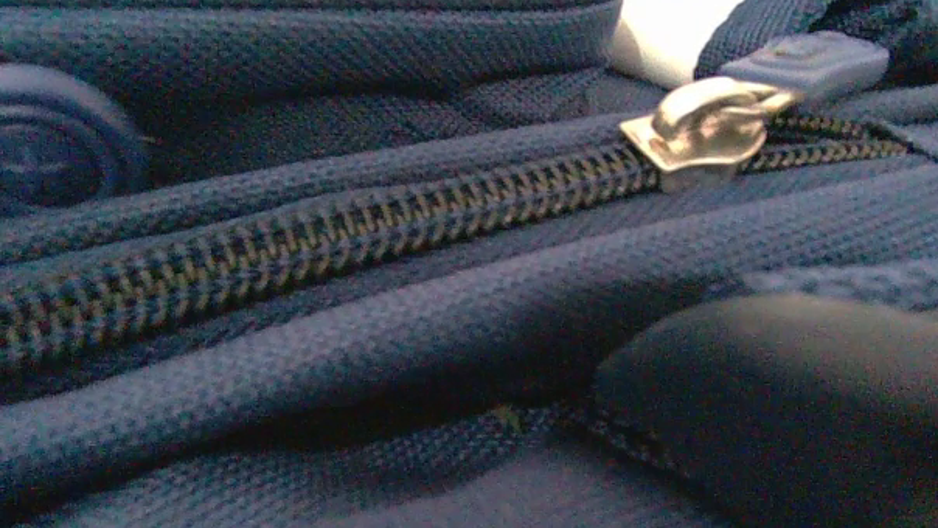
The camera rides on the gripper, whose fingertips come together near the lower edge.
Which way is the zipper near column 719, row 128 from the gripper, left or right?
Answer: right
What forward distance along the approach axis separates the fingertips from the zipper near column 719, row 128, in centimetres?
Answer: 3.7
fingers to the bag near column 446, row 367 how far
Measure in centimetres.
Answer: 2.8
